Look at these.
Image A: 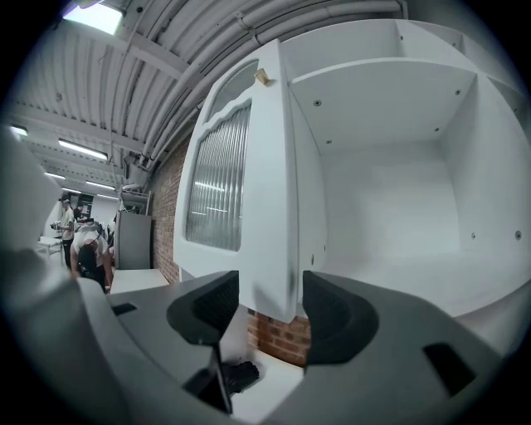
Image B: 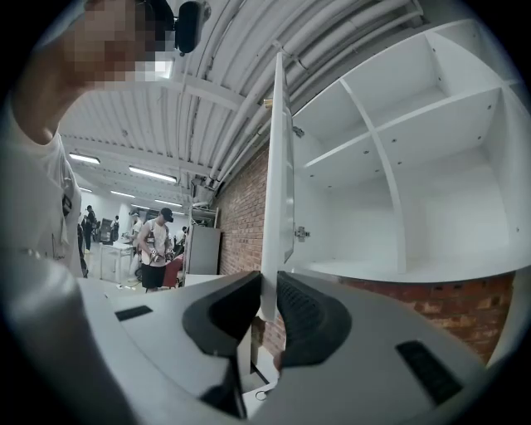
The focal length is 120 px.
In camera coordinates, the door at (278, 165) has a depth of 12.3 centimeters.
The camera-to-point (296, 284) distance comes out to 8.4 centimeters.
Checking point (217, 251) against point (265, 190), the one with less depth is point (265, 190).
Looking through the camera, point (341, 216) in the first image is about 30.5 centimeters away.
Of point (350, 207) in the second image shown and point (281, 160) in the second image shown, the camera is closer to point (281, 160) in the second image shown.
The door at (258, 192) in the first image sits 11.9 centimeters from the camera.
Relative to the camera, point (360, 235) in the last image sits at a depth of 40.5 centimeters.
